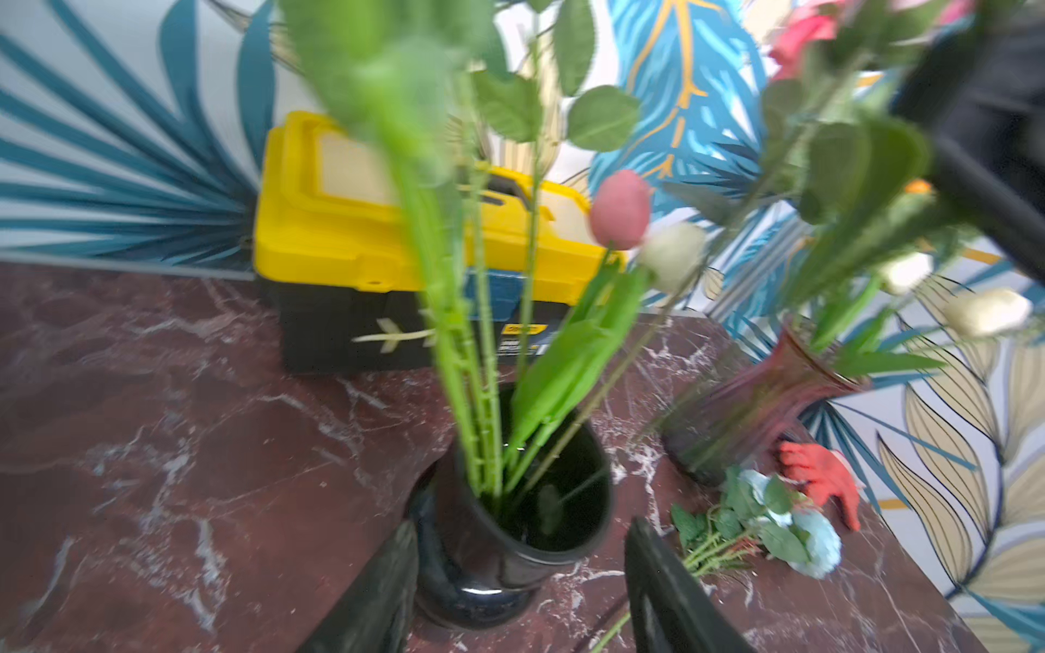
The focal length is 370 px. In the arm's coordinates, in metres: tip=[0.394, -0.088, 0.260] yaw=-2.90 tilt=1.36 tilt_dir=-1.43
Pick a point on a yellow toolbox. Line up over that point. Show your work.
Yellow toolbox: at (349, 227)
Going straight down, the gripper lands: below the image
Error right in the image ≈ -0.104 m
Error up in the image ≈ 0.202 m
Image right, in the arm's axes = (cos(yaw), sin(yaw)) = (cos(-2.90), sin(-2.90)) = (-0.971, -0.239)
Image up, in the arm's axes = (-sin(yaw), cos(yaw)) = (0.239, -0.971)
Move = error right · image right + error up · image up = -0.104 · (-0.971, -0.239) + 0.202 · (0.239, -0.971) = (0.149, -0.171) m
Target = tip + move = (0.394, -0.088) + (0.149, -0.171) = (0.543, -0.259) m
Length of the move = √(0.149² + (-0.171)²) = 0.227 m
Lined up before the move (within 0.02 m)? 0.227 ≥ 0.02, so no
